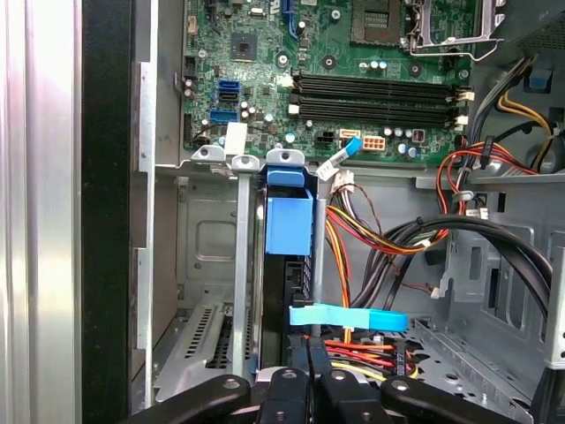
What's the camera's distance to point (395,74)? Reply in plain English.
Roughly 29.7 centimeters from the viewpoint.

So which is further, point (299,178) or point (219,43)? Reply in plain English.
Point (219,43) is more distant.

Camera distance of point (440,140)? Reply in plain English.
About 30.4 centimeters from the camera.

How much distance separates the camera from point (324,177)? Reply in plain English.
It's about 25.0 centimeters away.

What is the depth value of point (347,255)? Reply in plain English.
It's 32.0 centimeters away.

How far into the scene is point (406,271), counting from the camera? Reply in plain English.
The depth is 32.3 centimeters.

